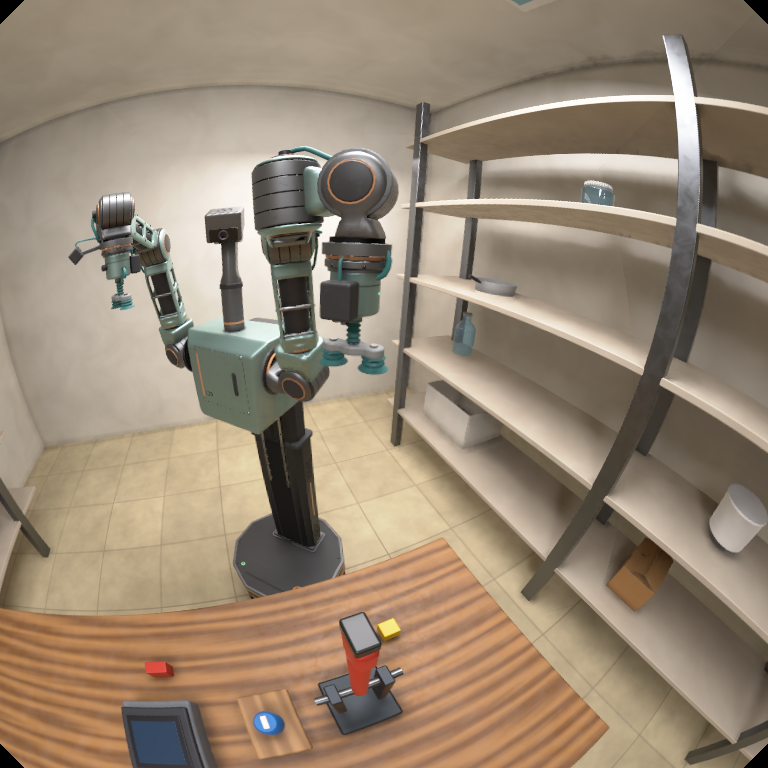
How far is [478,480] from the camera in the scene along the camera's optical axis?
1.752m

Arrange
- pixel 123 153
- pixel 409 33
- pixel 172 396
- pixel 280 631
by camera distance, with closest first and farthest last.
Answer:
1. pixel 280 631
2. pixel 409 33
3. pixel 123 153
4. pixel 172 396

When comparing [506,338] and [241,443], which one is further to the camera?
[241,443]

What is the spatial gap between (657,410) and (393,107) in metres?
3.109

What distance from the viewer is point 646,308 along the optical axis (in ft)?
3.963

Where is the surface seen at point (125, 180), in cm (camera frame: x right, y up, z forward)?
(-199.4, 157.0, 149.8)

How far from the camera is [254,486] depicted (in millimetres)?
2046

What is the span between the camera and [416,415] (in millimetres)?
2375

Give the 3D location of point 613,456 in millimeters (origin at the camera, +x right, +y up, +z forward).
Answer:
(835, -264, 923)

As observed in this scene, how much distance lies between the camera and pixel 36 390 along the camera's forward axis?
1.667 m

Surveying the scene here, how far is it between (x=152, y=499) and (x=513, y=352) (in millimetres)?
2828

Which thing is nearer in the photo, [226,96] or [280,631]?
[280,631]

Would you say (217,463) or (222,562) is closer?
(222,562)

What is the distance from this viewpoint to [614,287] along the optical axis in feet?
4.453

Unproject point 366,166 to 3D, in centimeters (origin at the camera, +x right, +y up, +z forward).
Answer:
(-1.5, 18.5, 22.6)

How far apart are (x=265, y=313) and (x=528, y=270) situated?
2.108m

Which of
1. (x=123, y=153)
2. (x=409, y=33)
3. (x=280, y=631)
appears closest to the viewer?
(x=280, y=631)

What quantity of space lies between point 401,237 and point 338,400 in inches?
68.71

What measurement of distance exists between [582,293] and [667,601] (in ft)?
5.830

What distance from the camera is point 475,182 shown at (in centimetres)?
186.8

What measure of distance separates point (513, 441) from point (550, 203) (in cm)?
175.4

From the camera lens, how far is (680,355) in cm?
95.1

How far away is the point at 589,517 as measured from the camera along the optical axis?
3.348 feet
